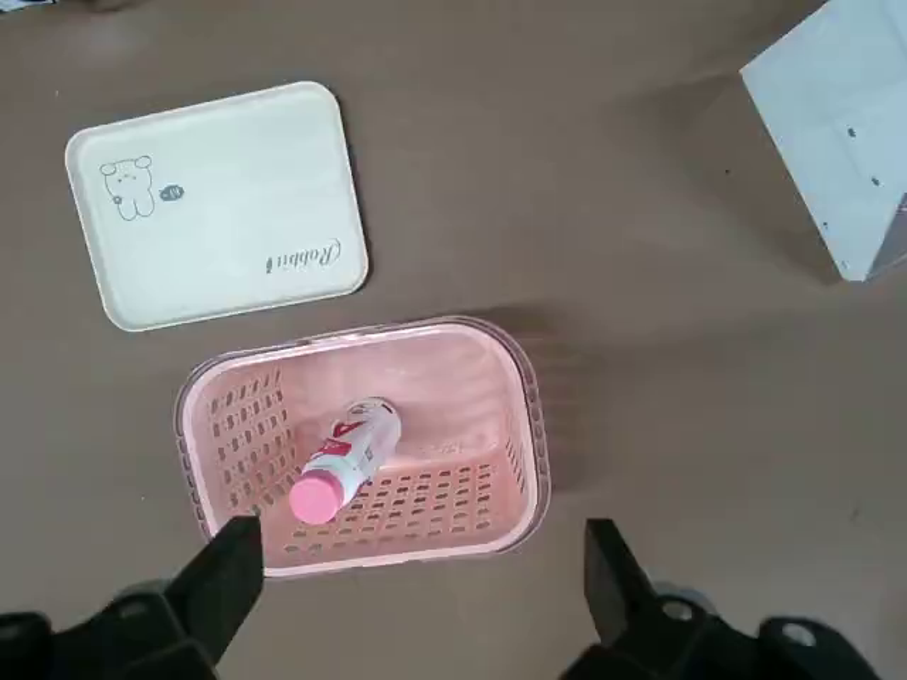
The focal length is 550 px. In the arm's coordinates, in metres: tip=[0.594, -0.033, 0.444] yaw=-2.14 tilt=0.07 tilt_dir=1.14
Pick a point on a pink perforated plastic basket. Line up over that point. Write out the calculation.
Pink perforated plastic basket: pixel (517, 410)
Where the gripper would land: (482, 339)
Gap right in the picture ≈ 0.033 m
Gap up in the picture ≈ -0.036 m
Picture right, in the arm's axes = (cos(yaw), sin(yaw)) = (cos(-2.14), sin(-2.14)) = (-0.539, -0.842)
Picture up, in the arm's axes = (-sin(yaw), cos(yaw)) = (0.842, -0.539)
Move = gap right × picture right + gap up × picture up = 0.033 × (-0.539, -0.842) + (-0.036) × (0.842, -0.539) = (-0.048, -0.008) m
New position = tip + move = (0.594, -0.033) + (-0.048, -0.008) = (0.546, -0.041) m
Distance to move = √((-0.048)² + (-0.008)²) = 0.049 m
Lined up already (within 0.02 m)? 0.049 ≥ 0.02, so no
